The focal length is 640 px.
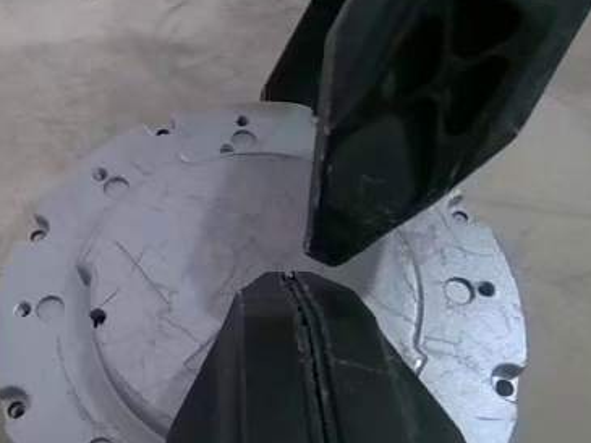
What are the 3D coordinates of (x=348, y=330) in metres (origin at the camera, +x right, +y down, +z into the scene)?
(0.006, 0.013, 0.078)

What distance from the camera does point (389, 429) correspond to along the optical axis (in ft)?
0.204

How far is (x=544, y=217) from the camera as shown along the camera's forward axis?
0.524ft

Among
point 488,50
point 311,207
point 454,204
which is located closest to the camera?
point 488,50

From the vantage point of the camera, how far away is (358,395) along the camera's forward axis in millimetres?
66

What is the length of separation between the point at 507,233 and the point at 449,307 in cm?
5.3

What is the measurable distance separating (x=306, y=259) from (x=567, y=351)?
2.61 inches

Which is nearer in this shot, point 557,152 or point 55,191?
point 55,191

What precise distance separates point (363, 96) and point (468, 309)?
0.047 metres

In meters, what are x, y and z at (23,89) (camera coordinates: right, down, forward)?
(-0.074, -0.036, 0.168)

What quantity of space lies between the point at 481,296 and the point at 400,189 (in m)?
0.031

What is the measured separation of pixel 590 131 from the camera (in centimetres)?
17.6

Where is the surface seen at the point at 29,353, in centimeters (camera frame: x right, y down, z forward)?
(-4.3, 2.2, 9.9)

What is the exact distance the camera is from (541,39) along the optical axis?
7.9cm

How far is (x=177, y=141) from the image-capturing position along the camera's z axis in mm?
126

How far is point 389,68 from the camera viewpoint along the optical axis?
0.080 m

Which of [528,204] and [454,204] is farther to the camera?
[528,204]

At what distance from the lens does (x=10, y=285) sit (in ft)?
0.350

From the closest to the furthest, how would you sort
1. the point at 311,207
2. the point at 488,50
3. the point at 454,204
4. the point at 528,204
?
the point at 488,50, the point at 311,207, the point at 454,204, the point at 528,204

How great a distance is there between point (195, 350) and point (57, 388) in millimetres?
22

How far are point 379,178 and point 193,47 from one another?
0.359 feet

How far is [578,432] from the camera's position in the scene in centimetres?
13.1

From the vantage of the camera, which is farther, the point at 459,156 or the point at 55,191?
the point at 55,191
